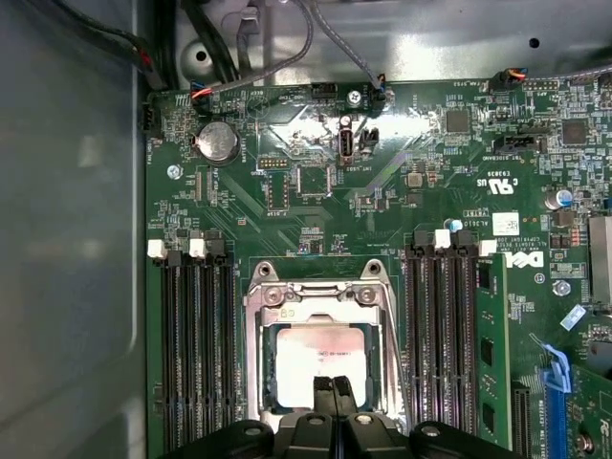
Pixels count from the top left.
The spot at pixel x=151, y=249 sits 0.18 m from the camera.
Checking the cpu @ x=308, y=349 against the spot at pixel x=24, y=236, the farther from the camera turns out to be the cpu @ x=308, y=349.
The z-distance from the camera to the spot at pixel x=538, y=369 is 0.19 m.
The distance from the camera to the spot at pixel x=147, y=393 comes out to 0.19 m.
